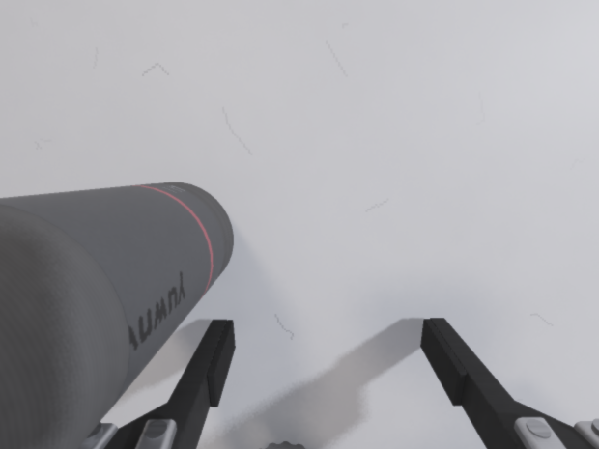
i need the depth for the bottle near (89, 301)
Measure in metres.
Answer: 0.043 m
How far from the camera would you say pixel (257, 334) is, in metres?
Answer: 0.128 m
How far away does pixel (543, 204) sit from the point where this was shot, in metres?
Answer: 0.117 m
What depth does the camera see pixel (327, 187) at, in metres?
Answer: 0.118 m
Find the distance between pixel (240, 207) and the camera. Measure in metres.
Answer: 0.120 m
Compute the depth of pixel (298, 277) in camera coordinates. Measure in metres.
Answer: 0.124 m
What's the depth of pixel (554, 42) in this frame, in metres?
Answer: 0.107 m
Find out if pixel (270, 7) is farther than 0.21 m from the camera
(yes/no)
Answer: no
